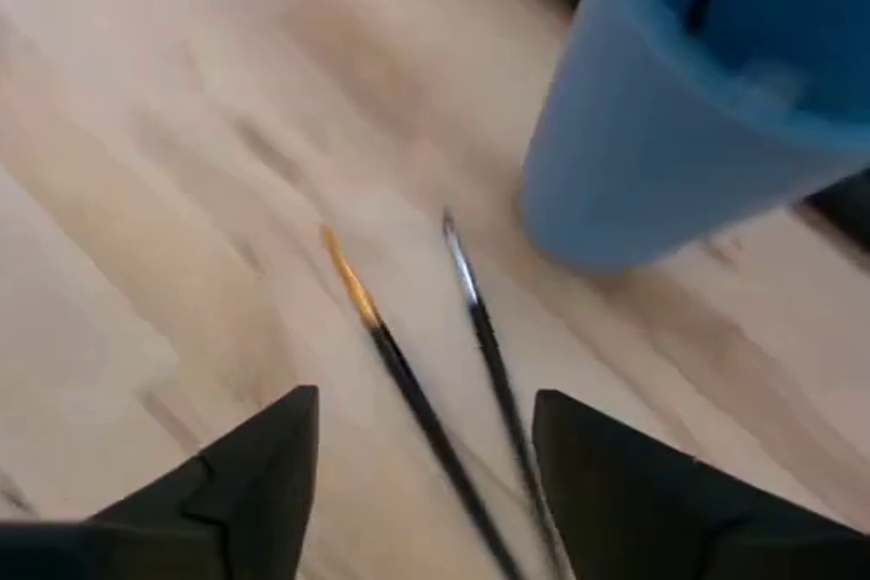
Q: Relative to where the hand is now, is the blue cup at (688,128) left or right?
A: Right, that's it.
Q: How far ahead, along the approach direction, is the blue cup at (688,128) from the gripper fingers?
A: 2.3 cm ahead.
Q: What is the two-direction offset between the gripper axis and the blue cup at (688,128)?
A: The gripper should go 5.3 cm to the right and 5.1 cm up.
